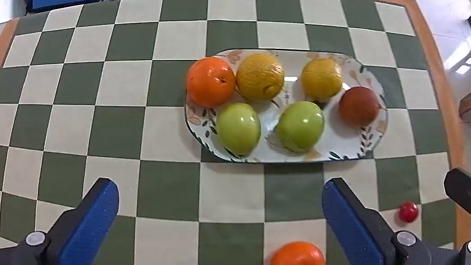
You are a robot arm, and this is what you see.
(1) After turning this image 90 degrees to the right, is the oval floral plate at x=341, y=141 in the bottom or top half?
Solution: Bottom.
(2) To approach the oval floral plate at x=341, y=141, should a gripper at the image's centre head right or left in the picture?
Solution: Right.
